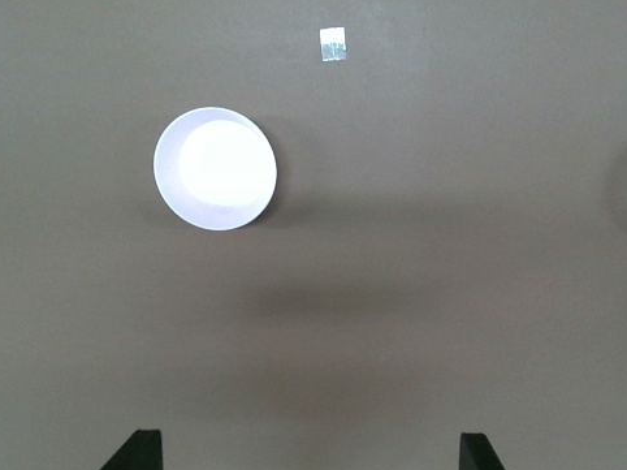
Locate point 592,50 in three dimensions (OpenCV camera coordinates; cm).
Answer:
(28.2, -18.7, 49.4)

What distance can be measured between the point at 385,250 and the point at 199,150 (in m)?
0.227

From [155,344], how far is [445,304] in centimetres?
34.4

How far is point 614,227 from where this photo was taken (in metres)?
0.539

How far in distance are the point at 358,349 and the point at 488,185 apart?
0.239 metres

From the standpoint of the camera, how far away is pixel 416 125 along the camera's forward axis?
524 millimetres

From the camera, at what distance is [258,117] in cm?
53.2

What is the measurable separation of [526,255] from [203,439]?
452mm

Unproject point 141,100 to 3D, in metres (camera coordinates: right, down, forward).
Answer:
(-0.177, -0.138, 0.534)

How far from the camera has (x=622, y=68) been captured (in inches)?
19.56

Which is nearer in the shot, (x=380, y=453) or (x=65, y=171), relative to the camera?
(x=65, y=171)

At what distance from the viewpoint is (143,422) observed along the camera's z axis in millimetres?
632

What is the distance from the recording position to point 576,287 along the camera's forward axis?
0.558 meters

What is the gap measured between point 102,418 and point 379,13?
571 mm

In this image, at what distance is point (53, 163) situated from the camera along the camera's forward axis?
1.822 feet

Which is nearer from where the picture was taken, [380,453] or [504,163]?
[504,163]

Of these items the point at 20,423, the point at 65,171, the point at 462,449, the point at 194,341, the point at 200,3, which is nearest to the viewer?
the point at 462,449

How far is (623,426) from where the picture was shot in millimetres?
598

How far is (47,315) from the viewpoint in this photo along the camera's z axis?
0.601m

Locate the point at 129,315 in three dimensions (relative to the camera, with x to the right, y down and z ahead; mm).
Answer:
(-213, 94, 597)

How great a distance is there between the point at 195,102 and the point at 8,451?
1.661ft

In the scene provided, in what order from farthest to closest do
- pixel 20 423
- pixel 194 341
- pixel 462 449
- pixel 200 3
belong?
pixel 20 423
pixel 194 341
pixel 200 3
pixel 462 449
